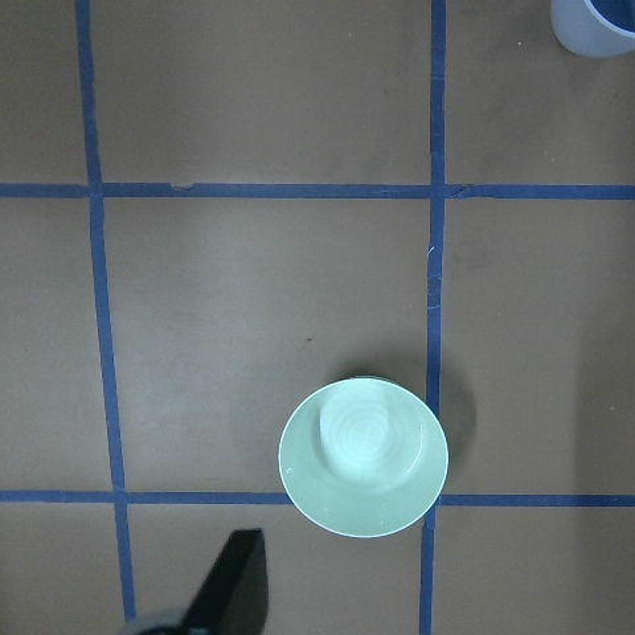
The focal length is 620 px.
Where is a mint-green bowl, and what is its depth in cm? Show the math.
Location: (364, 446)
Edge pixels: (279, 457), (447, 457)
Size in pixels = 447 - 279 = 168 px
True size ~ 12.1 cm
Distance from the camera = focal length * true size / size in pixels = 620 * 12.1 / 168 = 44.7 cm
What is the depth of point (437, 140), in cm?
43.3
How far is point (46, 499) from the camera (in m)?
0.485
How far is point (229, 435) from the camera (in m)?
0.475
